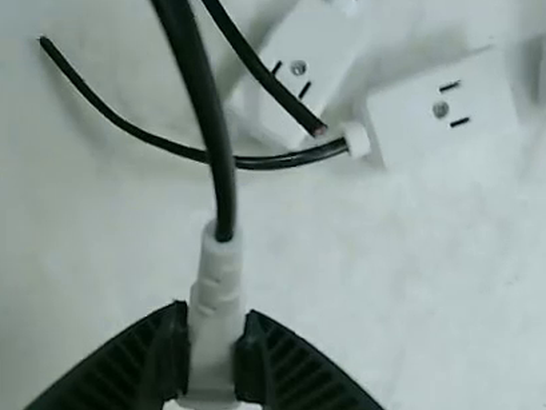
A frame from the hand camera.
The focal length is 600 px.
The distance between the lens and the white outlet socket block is 20.8 cm.
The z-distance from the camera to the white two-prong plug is 12.3 cm.
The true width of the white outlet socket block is 2.5 cm.
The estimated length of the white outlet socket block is 4.9 cm.
